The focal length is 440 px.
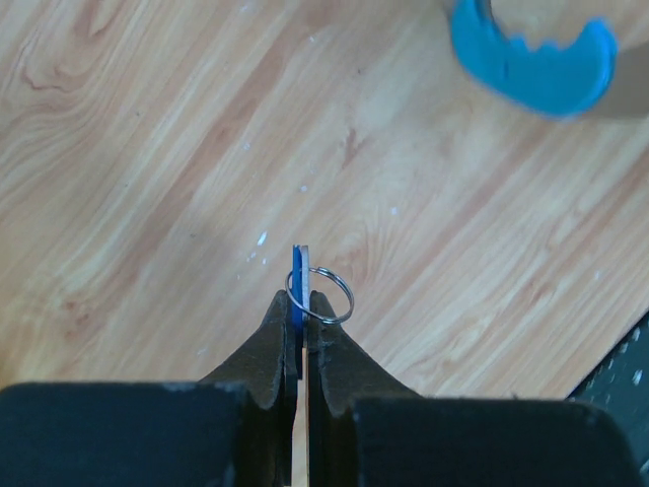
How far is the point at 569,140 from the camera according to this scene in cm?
25.5

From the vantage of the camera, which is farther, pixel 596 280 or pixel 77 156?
pixel 596 280

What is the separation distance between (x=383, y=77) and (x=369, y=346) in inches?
6.21

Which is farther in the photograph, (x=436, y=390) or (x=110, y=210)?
(x=436, y=390)

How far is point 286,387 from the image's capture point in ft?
0.238

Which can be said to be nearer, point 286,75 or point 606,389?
point 286,75

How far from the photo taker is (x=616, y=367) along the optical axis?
277 mm

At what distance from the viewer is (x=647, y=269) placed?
269mm

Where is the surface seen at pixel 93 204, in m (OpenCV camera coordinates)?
(-0.136, -0.023, 0.252)

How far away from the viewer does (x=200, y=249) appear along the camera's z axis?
258mm

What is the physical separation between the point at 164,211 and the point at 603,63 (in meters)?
0.261

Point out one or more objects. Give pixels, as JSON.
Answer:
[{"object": "blue tag", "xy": [297, 272]}, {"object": "small ring", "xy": [350, 297]}]

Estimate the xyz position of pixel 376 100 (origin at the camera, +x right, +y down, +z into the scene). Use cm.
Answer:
(2.9, -8.0, 24.9)

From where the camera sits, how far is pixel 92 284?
259 millimetres

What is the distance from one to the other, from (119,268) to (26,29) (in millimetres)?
142

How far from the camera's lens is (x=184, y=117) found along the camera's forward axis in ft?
0.808

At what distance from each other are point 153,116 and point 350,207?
0.124 m

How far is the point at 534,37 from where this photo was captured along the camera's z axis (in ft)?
0.809
